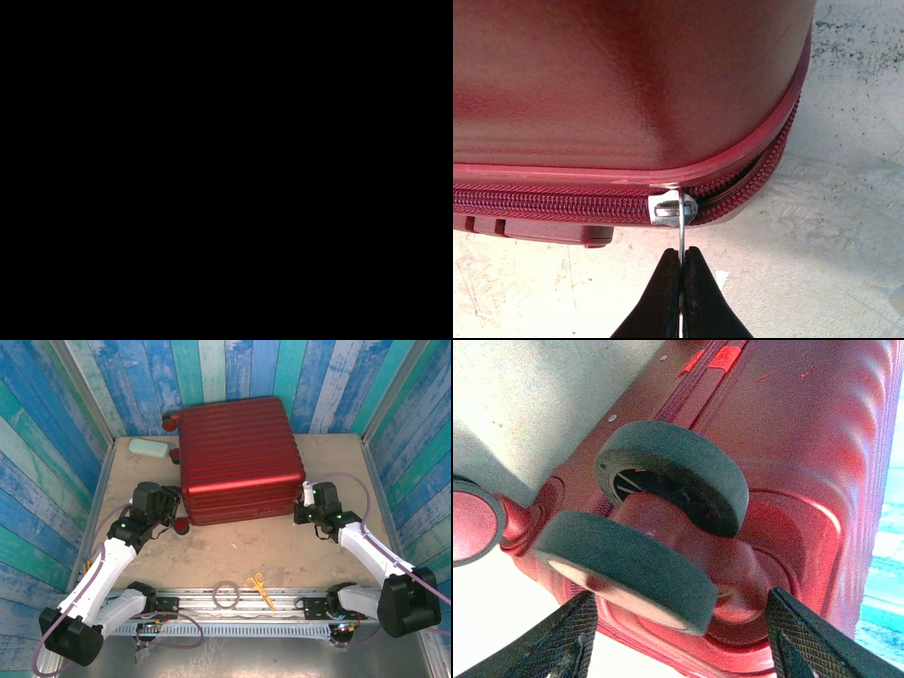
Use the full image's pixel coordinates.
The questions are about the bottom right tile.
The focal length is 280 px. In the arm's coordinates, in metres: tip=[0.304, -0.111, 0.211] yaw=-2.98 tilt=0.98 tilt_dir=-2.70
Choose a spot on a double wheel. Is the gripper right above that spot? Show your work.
Double wheel: at (665, 531)
Going straight down, the gripper lands at: (492, 529)
Error right in the image ≈ -0.004 m
Error up in the image ≈ 0.027 m
Image right, in the arm's axes = (cos(yaw), sin(yaw)) = (cos(-2.98), sin(-2.98)) = (-0.987, -0.161)
Image up, in the arm's axes = (-sin(yaw), cos(yaw)) = (0.161, -0.987)
Move = error right · image right + error up · image up = -0.004 · (-0.987, -0.161) + 0.027 · (0.161, -0.987) = (0.008, -0.026) m
Goal = tip + move = (0.304, -0.111) + (0.008, -0.026) = (0.312, -0.137) m
Length of the move = √(0.008² + (-0.026)²) = 0.027 m
Lined up (within 0.02 m)? 0.027 ≥ 0.02, so no
